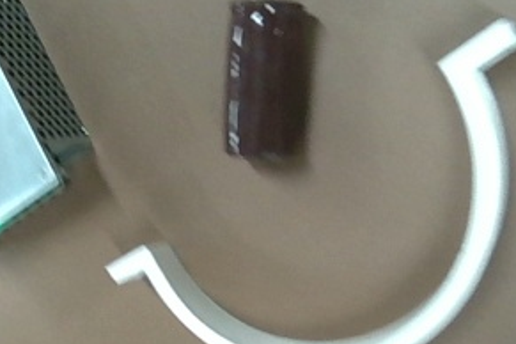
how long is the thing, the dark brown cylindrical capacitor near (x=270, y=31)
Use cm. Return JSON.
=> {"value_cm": 6.1}
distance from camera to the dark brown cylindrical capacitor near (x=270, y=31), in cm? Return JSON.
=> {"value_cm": 26.6}
